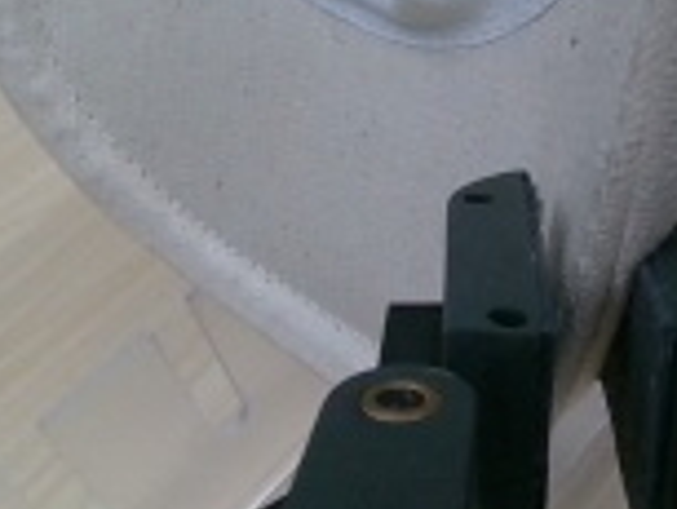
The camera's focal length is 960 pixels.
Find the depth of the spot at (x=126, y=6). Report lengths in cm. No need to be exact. 18 centimeters
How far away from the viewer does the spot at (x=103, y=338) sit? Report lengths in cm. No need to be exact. 31 centimeters
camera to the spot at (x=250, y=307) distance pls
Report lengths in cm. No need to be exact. 17 centimeters
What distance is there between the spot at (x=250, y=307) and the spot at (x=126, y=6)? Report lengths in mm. 58 millimeters
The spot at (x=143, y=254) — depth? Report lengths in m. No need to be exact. 0.34 meters
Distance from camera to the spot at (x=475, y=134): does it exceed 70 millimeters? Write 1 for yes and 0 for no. 1
